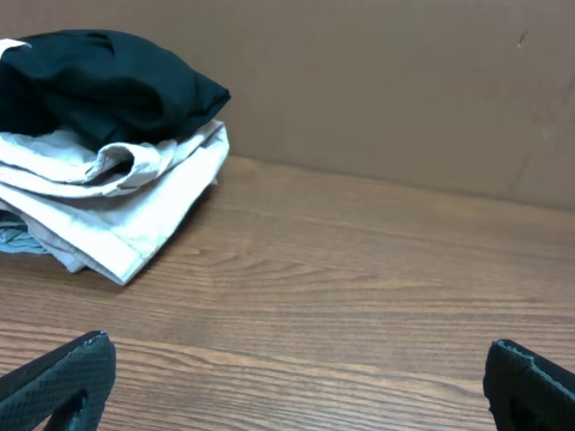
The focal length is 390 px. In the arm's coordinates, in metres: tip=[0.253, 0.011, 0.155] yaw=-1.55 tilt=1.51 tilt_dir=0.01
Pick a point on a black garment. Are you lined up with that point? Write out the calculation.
Black garment: at (95, 82)
Going straight down, the gripper lands: below the image
Gap right in the image ~ -0.171 m
Gap up in the image ~ 0.262 m
Image right, in the arm's axes = (cos(yaw), sin(yaw)) = (cos(-1.55), sin(-1.55)) = (0.021, -1.000)
Image up, in the arm's axes = (-sin(yaw), cos(yaw)) = (1.000, 0.021)
Move = gap right * image right + gap up * image up = -0.171 * (0.021, -1.000) + 0.262 * (1.000, 0.021) = (0.258, 0.177) m
New position = tip + move = (0.253, 0.011) + (0.258, 0.177) = (0.511, 0.188) m
Length of the move = sqrt(0.258**2 + 0.177**2) = 0.313 m
Lined up (within 0.02 m)? 0.313 >= 0.02, so no
